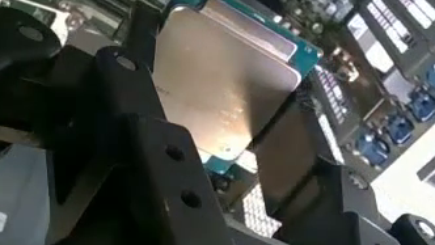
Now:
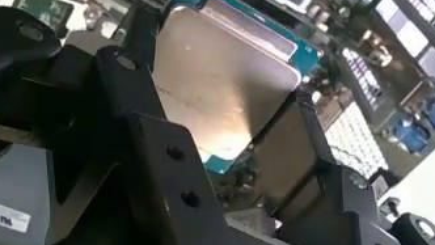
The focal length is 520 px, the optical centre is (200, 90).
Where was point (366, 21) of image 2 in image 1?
[337, 38]
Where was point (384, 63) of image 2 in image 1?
[351, 79]
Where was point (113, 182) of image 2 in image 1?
on the gripper
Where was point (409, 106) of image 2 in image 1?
[371, 122]
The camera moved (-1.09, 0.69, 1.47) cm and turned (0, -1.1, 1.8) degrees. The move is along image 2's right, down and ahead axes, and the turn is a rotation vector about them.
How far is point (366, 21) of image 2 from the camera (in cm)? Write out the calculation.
Same point in image 1: (337, 38)
Lens distortion: small
Corrected for the turn = (337, 38) rotated by (0, 1.1, -1.8) degrees = (346, 33)
Parallax in x = 346 − 366 = -20 px
Pixels from centre = 346 − 200 = 146 px
Depth = (focal length × move right − pixels from centre × move ahead) ÷ parallax = (520 × (-1.09) − 146 × 1.47) ÷ (-20) = (-566.8 − 214.62) ÷ (-20) = -781.42 ÷ (-20) = 39.1 cm
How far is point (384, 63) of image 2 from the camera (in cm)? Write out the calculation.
Same point in image 1: (351, 79)
Lens distortion: small
Corrected for the turn = (351, 79) rotated by (0, 1.1, -1.8) degrees = (361, 74)
Parallax in x = 361 − 384 = -23 px
Pixels from centre = 361 − 200 = 161 px
Depth = (focal length × move right − pixels from centre × move ahead) ÷ parallax = (520 × (-1.09) − 161 × 1.47) ÷ (-23) = (-566.8 − 236.67) ÷ (-23) = -803.47 ÷ (-23) = 34.9 cm
